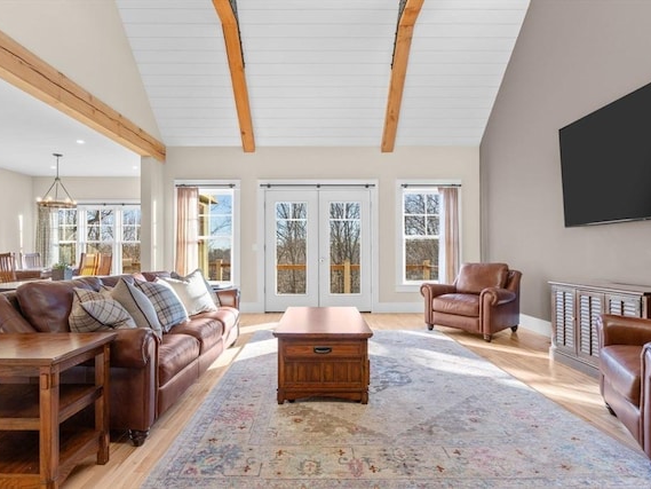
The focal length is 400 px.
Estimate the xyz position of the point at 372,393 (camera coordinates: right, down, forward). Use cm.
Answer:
(34, 110, 295)

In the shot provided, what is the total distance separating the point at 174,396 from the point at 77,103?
3124 millimetres

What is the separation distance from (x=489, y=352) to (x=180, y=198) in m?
5.04

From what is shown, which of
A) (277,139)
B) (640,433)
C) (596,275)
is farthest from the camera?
(277,139)

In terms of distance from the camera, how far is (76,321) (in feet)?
7.42

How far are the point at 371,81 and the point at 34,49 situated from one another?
400cm

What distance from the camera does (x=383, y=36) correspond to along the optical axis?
5.18m

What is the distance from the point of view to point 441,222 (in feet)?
22.2

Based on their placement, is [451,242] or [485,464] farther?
[451,242]

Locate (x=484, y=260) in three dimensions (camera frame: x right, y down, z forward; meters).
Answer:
(2.61, 0.26, 6.64)

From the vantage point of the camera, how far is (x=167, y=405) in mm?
2460

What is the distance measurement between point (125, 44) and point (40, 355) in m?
4.77

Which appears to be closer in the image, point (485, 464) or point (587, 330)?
point (485, 464)

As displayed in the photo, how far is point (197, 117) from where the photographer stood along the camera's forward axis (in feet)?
20.0

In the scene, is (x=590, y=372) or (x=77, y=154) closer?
(x=590, y=372)

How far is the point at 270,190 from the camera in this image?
660 cm

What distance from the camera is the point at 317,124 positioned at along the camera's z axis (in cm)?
632

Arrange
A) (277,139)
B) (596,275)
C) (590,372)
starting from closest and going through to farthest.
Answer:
1. (590,372)
2. (596,275)
3. (277,139)

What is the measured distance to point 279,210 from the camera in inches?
262

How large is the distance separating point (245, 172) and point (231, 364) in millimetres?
3745

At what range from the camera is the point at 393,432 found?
2340 millimetres

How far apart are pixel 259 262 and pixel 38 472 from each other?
5.04m

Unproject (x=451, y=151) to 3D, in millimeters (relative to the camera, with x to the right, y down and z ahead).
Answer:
(2109, -1557, 6765)
